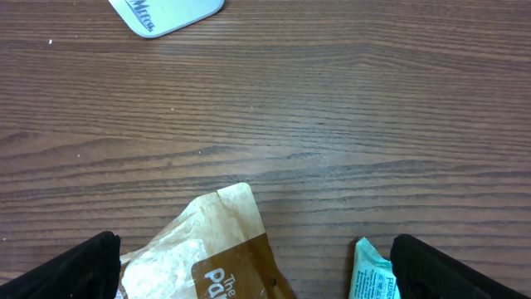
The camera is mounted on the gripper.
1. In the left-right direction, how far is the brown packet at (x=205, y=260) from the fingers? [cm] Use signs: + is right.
-4.1
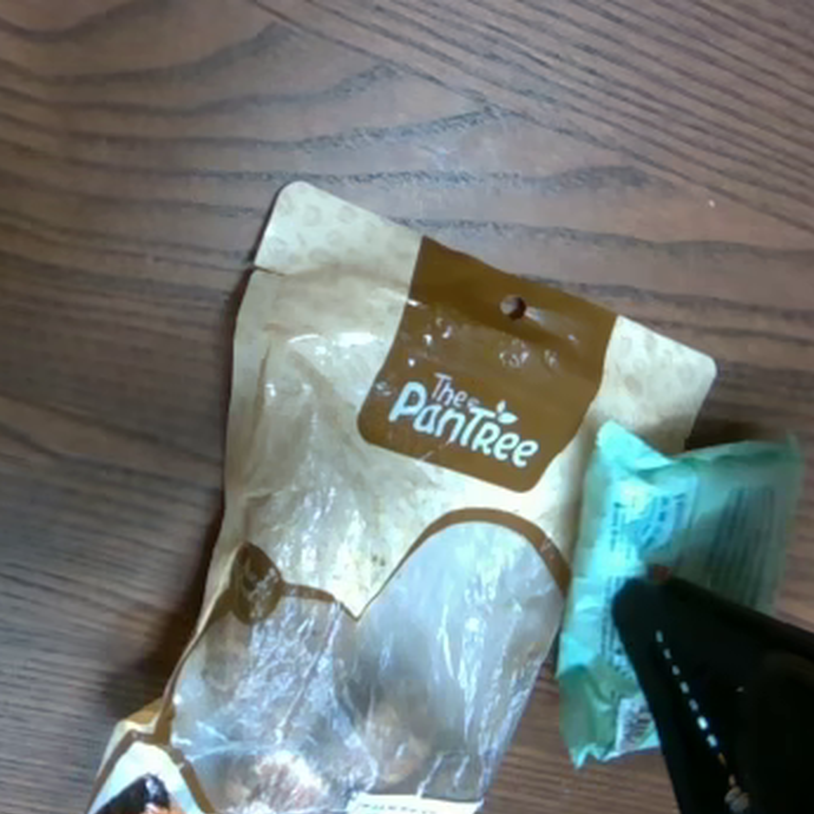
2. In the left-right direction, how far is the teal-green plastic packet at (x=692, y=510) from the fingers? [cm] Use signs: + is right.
11.1
